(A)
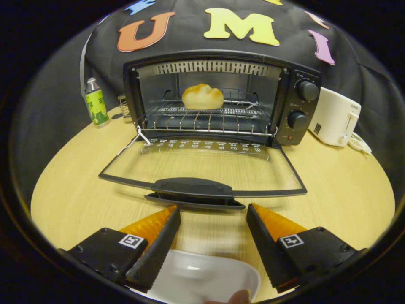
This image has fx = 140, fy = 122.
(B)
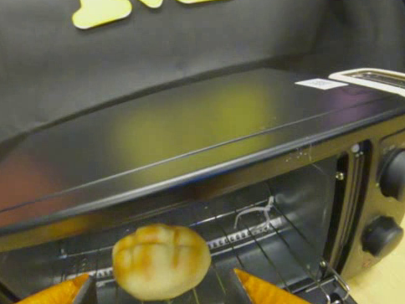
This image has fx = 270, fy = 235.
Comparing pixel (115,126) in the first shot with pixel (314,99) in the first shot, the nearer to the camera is pixel (314,99) in the first shot.
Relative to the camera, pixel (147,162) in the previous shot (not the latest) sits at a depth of 22.6 centimeters.
